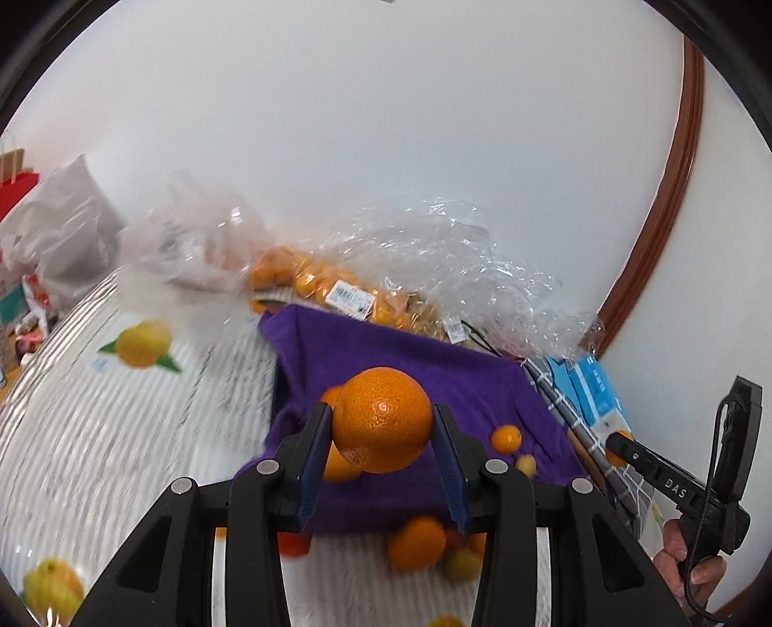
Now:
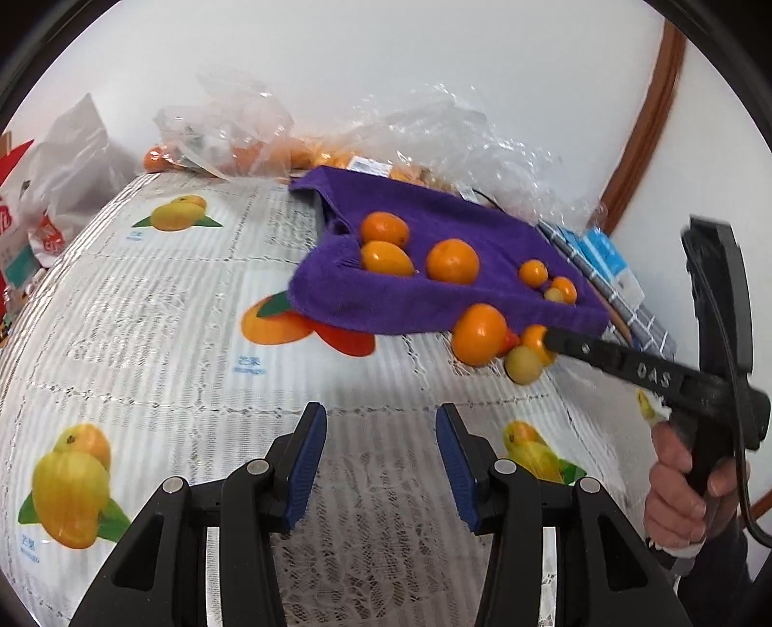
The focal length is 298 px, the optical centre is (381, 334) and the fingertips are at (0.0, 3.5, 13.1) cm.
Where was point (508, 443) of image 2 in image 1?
out of view
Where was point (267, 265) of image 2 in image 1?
[216, 440]
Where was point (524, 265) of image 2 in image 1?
[496, 432]
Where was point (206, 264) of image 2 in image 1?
[160, 424]
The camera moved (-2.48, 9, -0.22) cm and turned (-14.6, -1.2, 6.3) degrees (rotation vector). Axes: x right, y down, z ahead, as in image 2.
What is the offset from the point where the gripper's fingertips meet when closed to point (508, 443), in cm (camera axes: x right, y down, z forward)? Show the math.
Same point in image 1: out of view, so can't triangulate
Depth by eye ≈ 15.9 cm
Right of the camera ≈ 7.7 cm
Down from the camera ≈ 6.5 cm
From the fingertips = (right, down, depth) - fingertips = (7.7, 6.5, 15.9) - (0.0, 3.5, 13.1) = (7.7, 3.0, 2.8) cm
Between the fingers? no
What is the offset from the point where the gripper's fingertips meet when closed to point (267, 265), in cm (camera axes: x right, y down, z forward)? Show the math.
Same point in image 1: (216, 440)
Lens distortion: too large to triangulate
Depth by eye ≈ 20.1 cm
Right of the camera ≈ -8.3 cm
Down from the camera ≈ -5.1 cm
From the fingertips = (right, down, depth) - fingertips = (-8.3, -5.1, 20.1) - (0.0, 3.5, 13.1) = (-8.3, -8.6, 7.0) cm
Between the fingers? no
